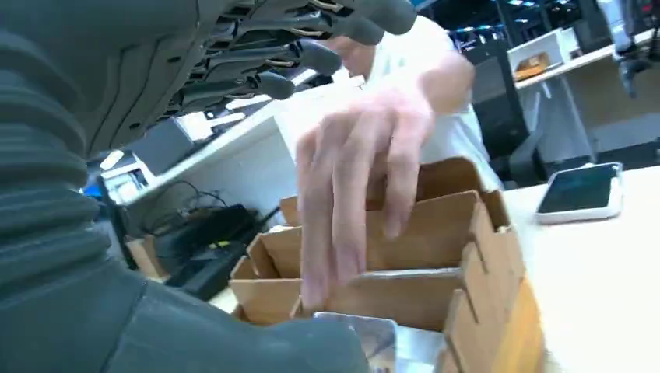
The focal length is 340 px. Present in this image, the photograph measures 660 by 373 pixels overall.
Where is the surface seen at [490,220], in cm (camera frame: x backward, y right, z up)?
(-19.4, 8.8, -1.6)

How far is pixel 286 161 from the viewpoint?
700 mm

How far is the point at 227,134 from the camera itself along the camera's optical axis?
510mm

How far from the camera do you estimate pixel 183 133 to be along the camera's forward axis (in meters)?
0.56

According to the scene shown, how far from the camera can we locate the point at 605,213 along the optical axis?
34.3 centimetres

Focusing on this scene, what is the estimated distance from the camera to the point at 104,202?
990 mm

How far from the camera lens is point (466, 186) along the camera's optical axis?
8.05 inches

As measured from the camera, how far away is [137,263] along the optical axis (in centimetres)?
95.3

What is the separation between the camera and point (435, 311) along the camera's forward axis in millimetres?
174

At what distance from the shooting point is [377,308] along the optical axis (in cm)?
19.4
